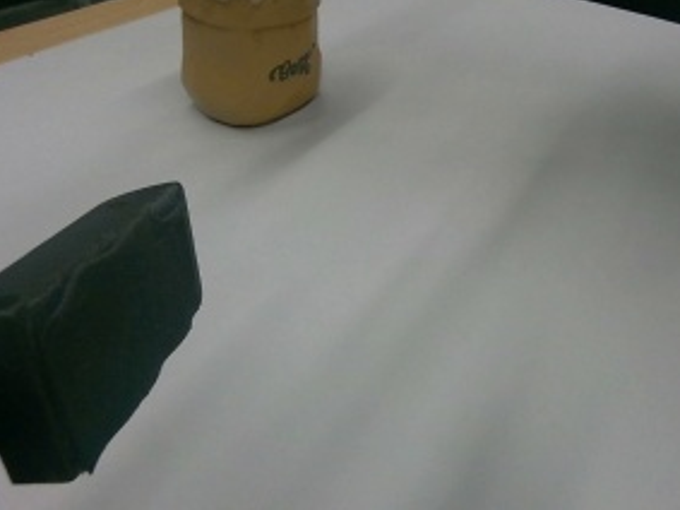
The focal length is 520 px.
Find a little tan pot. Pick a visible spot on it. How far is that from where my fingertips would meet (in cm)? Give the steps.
Where the fingertips would meet: pixel (441, 199), depth ≈ 10.8 cm
Little tan pot: pixel (248, 44), depth ≈ 27.9 cm
Ahead = object depth - fingertip depth = 27.9 - 10.8 = 17.1 cm
Right of the fingertips ≈ -9.6 cm
Down from the fingertips ≈ -9.1 cm
Straight-line distance = sqrt(ahead^2 + right^2 + down^2) = sqrt(17.1^2 + (-9.6)^2 + (-9.1)^2) = 21.6 cm
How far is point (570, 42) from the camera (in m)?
0.463
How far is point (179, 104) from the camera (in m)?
0.331
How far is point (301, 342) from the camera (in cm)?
20.7
